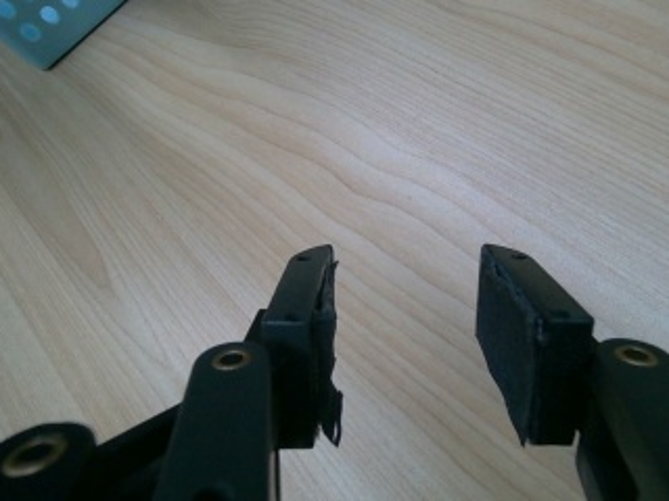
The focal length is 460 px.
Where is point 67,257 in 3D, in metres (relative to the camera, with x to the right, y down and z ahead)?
(-0.129, 0.004, 0.231)

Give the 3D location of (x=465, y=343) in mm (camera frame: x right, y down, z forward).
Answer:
(47, 34, 162)

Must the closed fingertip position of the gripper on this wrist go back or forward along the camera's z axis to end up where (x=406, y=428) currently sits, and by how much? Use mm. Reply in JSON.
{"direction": "forward", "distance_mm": 45}

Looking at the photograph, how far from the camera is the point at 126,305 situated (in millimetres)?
209

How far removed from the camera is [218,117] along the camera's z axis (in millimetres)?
239

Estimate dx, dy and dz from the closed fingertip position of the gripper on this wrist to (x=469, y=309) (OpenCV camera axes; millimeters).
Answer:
(33, 16, 54)

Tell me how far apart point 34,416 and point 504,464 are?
19.1cm

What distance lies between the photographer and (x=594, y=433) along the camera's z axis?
6.5 centimetres

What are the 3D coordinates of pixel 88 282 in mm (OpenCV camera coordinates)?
(-114, 15, 221)

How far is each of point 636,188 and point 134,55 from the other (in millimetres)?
275

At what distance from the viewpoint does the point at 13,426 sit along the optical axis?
0.665ft

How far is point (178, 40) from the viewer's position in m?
0.27

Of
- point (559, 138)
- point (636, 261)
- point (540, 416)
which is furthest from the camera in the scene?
point (559, 138)

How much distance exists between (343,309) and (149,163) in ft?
0.44

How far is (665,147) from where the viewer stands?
16.7 cm

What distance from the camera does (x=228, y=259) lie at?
8.01 inches

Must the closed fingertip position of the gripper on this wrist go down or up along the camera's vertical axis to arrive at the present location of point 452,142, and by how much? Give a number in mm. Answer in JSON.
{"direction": "up", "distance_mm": 53}

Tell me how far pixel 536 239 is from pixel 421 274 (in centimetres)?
4.6

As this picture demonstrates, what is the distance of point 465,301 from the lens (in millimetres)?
167

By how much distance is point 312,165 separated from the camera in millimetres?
210

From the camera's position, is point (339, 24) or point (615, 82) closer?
point (615, 82)

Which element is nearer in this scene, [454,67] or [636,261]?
[636,261]

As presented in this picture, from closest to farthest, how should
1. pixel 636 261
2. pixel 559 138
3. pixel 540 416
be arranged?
pixel 540 416, pixel 636 261, pixel 559 138

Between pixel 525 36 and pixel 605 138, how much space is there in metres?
0.07

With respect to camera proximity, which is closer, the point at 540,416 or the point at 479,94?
the point at 540,416

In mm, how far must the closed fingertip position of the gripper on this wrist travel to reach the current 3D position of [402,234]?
75

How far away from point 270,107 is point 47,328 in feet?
0.48
